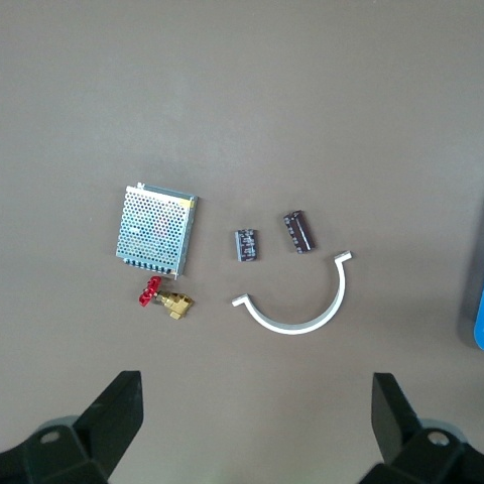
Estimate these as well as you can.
grip width for the perforated metal power supply (cm):
10.5
the perforated metal power supply depth (cm):
58.3
the white curved bracket depth estimate (cm):
61.6
